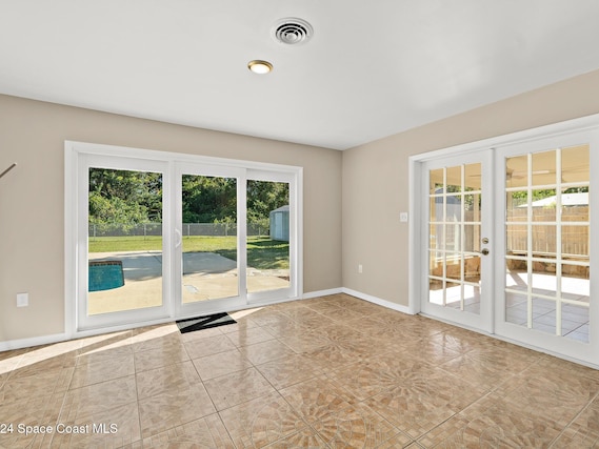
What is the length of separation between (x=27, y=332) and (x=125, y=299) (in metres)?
0.89

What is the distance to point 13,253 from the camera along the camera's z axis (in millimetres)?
3165

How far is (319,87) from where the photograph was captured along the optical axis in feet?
9.46

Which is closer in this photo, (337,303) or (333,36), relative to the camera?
(333,36)

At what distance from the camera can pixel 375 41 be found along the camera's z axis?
2.13m

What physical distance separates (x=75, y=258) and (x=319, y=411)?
3.01 m

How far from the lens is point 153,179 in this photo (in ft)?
12.9

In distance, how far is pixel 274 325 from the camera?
3.79m

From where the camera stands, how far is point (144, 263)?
3898 millimetres

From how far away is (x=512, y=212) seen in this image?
3.15 meters

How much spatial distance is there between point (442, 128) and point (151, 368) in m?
4.02

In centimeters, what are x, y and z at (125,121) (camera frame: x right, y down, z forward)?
(-201, -120, 368)

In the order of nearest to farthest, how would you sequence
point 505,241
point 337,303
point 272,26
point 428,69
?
1. point 272,26
2. point 428,69
3. point 505,241
4. point 337,303

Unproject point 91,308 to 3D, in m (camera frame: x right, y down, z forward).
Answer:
(-2.36, 0.96, 3.62)

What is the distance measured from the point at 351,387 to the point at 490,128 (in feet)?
9.63

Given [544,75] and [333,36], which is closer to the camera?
[333,36]

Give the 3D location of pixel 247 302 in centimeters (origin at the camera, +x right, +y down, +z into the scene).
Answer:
(-75, 114, 458)

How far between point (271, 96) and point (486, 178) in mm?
2482

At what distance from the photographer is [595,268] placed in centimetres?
255

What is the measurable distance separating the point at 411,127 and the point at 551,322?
270 cm

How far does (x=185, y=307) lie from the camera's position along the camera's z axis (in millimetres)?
4103

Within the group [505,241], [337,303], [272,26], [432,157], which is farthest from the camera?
[337,303]
